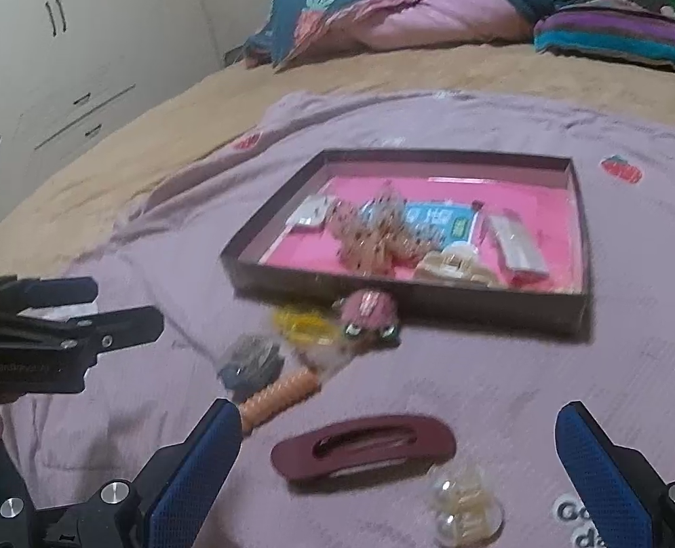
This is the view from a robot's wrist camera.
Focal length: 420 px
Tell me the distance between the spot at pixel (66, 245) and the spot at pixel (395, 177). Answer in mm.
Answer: The distance is about 562mm.
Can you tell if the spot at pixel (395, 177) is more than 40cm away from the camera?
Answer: yep
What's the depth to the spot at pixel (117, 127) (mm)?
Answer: It's roughly 2161mm from the lens.
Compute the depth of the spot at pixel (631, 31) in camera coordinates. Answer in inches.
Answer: Roughly 31.7in from the viewpoint.
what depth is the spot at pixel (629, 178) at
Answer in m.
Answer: Roughly 0.396m.
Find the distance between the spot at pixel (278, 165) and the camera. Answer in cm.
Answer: That's 56.8cm.
